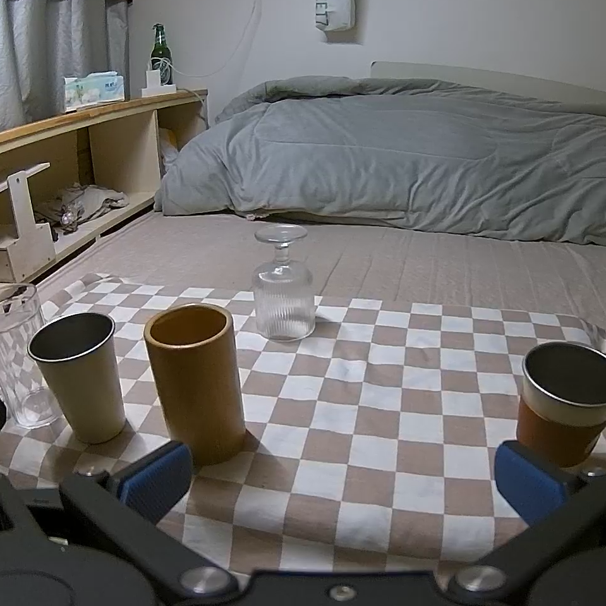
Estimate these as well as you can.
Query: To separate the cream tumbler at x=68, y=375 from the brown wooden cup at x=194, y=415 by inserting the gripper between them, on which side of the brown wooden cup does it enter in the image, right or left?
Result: left
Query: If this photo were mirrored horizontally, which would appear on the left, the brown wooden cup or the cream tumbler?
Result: the brown wooden cup
